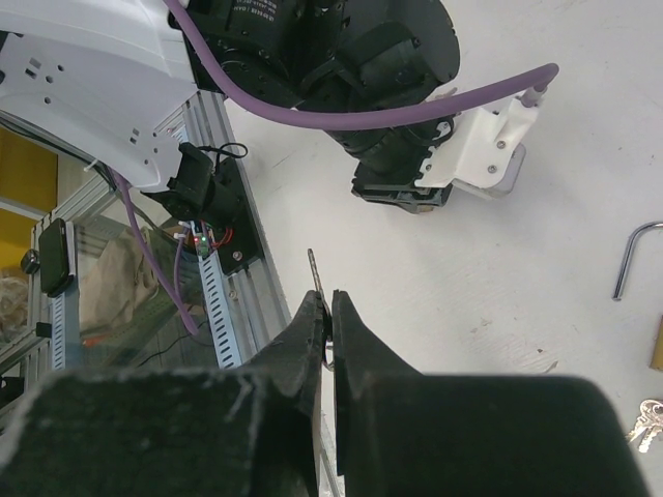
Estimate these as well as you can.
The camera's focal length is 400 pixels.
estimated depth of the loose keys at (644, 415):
31.7 centimeters
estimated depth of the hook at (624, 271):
35.3 centimeters
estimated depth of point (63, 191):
257.9 centimeters
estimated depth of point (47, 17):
25.1 centimeters
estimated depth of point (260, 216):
58.8 centimeters
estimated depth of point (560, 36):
45.2 centimeters
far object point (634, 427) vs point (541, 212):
point (541, 212)
